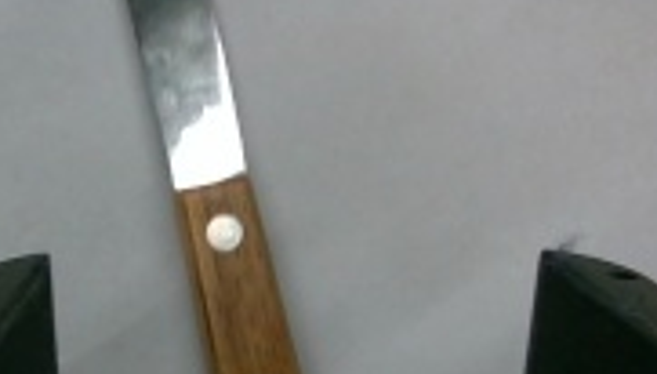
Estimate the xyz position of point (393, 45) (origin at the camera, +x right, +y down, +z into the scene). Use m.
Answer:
(0.011, -0.025, 0.148)

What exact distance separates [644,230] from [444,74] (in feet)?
0.15

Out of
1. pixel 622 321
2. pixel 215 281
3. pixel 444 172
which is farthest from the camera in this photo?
pixel 444 172

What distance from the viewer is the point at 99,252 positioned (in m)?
0.13

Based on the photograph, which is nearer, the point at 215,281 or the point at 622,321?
the point at 622,321

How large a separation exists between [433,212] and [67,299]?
6.6cm

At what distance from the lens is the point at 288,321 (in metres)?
0.13

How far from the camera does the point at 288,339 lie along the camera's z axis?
0.12 m

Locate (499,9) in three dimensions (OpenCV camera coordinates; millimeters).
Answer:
(31, -32, 152)

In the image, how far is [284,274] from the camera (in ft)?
0.45

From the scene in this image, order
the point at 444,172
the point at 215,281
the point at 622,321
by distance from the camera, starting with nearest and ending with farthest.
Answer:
the point at 622,321 → the point at 215,281 → the point at 444,172

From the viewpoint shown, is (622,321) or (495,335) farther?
(495,335)

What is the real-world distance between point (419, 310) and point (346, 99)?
3.9 centimetres

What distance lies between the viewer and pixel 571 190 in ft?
0.48

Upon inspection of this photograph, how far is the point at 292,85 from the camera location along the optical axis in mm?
143

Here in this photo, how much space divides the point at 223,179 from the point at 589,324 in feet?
0.21

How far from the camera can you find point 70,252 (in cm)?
13.0

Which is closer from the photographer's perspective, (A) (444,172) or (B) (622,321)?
(B) (622,321)

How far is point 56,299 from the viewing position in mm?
128

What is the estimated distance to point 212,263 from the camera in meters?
0.12

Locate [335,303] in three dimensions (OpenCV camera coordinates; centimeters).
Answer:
(0.1, 2.0, 13.6)

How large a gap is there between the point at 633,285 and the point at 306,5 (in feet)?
0.26

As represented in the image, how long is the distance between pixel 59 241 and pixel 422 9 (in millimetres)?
78
